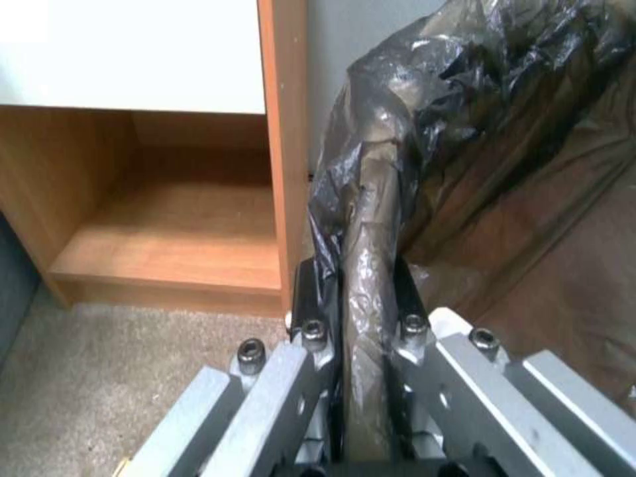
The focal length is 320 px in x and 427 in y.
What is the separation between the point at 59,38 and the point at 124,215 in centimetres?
33.3

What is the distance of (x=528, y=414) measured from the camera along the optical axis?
7.0 cm

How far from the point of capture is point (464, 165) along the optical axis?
0.516ft

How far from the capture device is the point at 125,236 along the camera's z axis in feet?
1.741

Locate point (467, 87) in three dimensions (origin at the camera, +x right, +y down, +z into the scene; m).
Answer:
(0.062, -0.049, 0.139)

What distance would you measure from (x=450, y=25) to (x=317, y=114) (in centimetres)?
53.5

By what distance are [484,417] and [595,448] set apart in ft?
0.071

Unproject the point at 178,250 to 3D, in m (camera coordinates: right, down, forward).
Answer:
(-0.220, 0.007, 0.515)

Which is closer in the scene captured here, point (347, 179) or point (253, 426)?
point (253, 426)

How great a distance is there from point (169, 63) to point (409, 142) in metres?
0.229

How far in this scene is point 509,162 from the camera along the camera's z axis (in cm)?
16.7

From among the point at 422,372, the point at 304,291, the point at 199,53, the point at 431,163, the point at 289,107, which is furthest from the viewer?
the point at 289,107

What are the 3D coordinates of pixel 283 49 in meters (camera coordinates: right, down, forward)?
(-0.034, -0.139, 0.313)

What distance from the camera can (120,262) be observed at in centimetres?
49.9

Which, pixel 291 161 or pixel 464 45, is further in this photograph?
pixel 291 161

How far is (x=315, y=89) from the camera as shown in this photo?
0.627 m

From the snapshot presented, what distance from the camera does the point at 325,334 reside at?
10.5 cm

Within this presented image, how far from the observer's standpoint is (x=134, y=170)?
25.16 inches

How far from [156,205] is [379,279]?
563mm

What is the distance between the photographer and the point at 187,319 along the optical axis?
0.516m

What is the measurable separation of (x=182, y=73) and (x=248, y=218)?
0.296m

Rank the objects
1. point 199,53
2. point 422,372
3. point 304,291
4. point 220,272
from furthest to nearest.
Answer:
1. point 220,272
2. point 199,53
3. point 304,291
4. point 422,372

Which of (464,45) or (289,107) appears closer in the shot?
(464,45)
